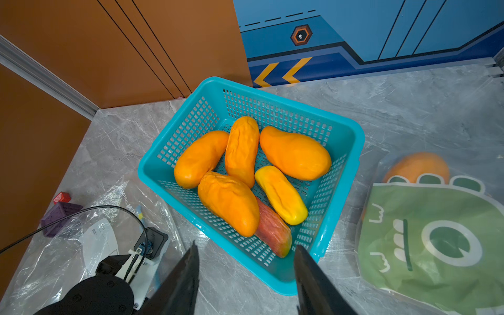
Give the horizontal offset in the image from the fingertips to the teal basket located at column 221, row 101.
66 mm to the left
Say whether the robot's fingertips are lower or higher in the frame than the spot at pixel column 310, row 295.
higher
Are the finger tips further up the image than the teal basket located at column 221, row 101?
no
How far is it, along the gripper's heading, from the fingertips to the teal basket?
~385 mm
